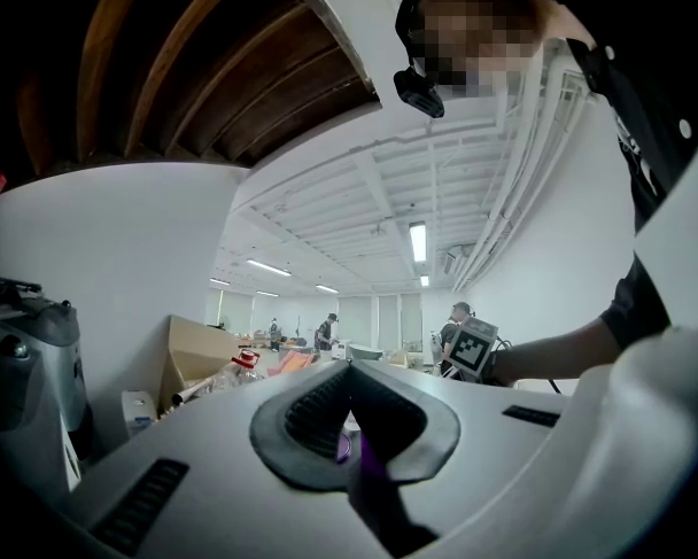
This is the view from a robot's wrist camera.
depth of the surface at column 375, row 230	7 ft.
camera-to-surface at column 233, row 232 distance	8 ft.
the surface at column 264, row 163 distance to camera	4 ft.
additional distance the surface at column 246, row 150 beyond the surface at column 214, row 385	2 ft.
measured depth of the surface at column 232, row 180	4 ft.
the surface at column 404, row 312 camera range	15 ft.
